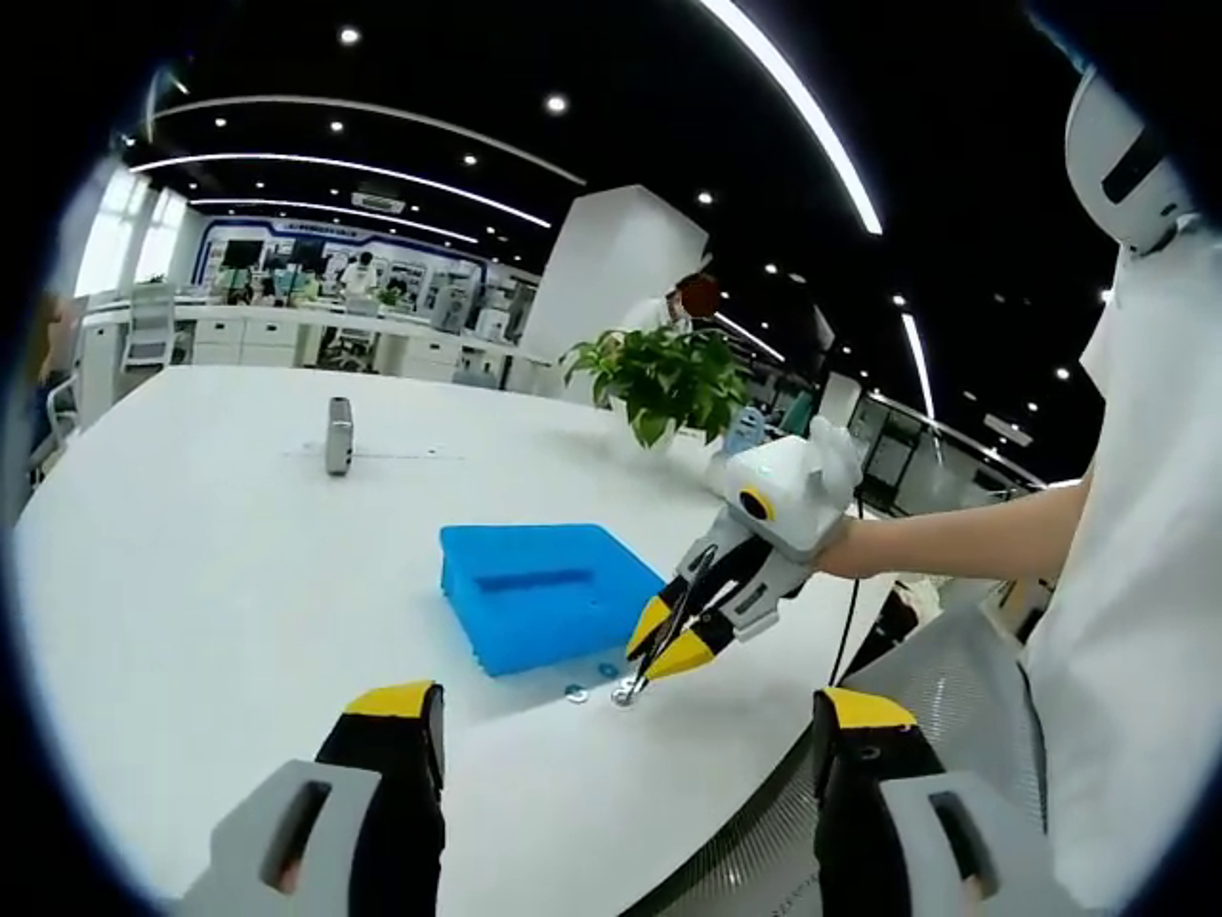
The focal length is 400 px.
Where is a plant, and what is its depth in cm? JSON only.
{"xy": [676, 377], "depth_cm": 73.2}
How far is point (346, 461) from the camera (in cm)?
38.8
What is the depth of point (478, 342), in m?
2.421
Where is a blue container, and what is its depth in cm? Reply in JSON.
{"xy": [541, 593], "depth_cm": 34.6}
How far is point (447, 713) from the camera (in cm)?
19.9
